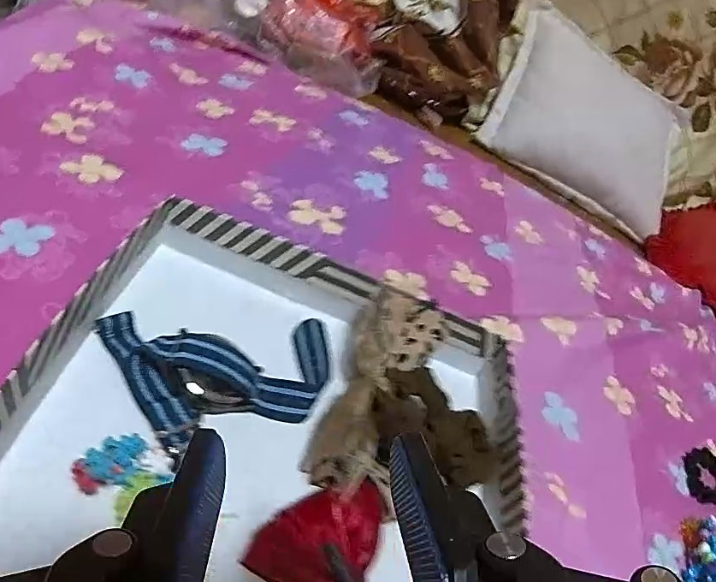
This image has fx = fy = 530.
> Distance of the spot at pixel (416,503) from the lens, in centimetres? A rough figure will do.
9cm.
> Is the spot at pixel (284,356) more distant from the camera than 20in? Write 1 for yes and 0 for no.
0
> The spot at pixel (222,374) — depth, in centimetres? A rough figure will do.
23cm.
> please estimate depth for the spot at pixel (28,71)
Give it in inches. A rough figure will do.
16in.
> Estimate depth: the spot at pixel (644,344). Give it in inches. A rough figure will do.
20in.
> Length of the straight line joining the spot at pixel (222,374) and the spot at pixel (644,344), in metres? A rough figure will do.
0.45m.
